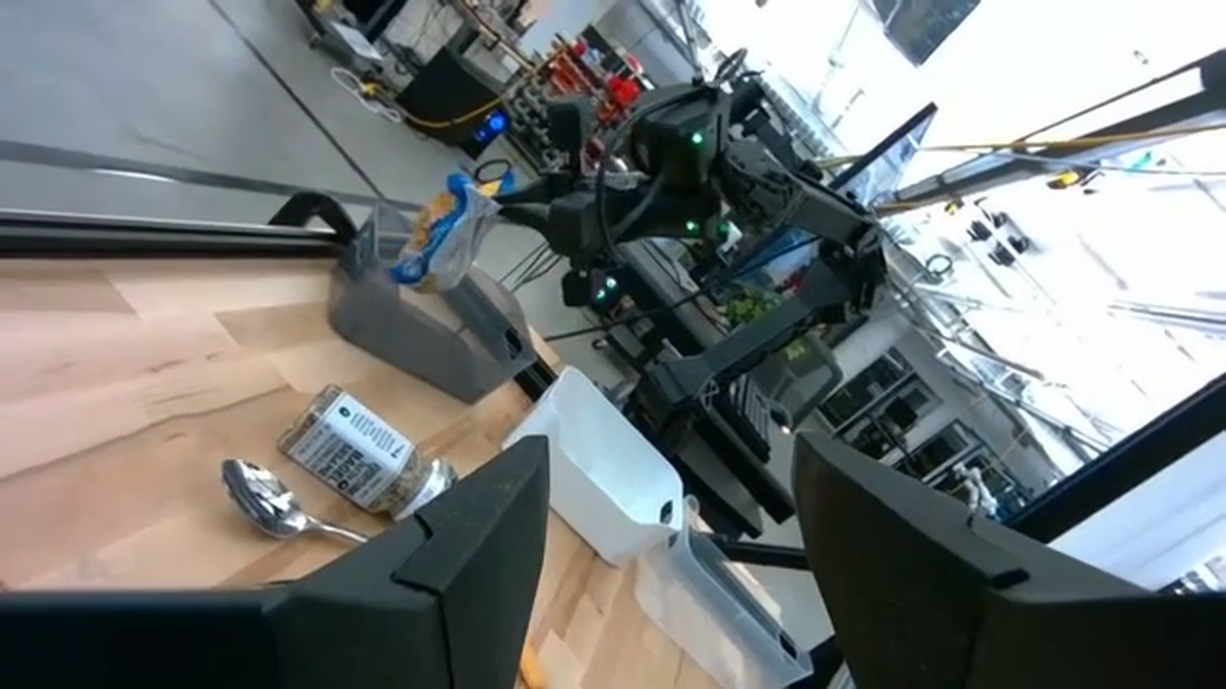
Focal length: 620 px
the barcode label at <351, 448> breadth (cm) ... 6.2
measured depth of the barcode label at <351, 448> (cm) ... 41.4
